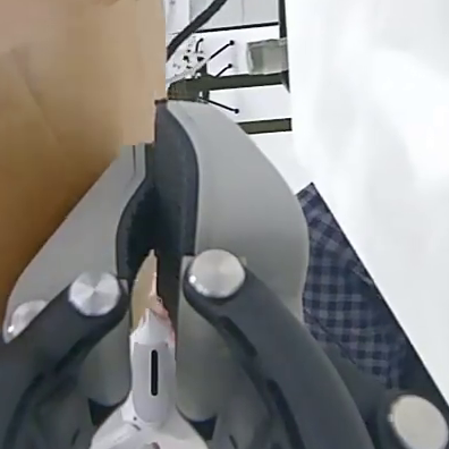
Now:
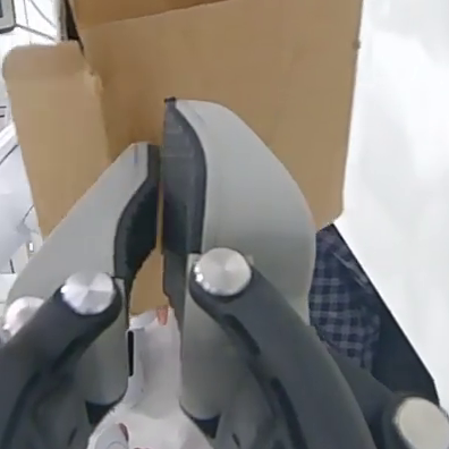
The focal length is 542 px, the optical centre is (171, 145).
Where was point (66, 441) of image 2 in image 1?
on the gripper
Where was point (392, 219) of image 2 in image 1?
[400, 234]
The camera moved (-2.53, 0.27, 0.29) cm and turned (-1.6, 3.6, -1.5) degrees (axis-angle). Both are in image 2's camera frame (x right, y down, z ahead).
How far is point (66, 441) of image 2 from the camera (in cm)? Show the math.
In image 1: it moves with the camera, so can't triangulate
Estimated depth ≈ 8.0 cm
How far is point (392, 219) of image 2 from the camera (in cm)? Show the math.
In image 1: (400, 234)
Lens distortion: too large to triangulate
Estimated depth ≈ 42.3 cm
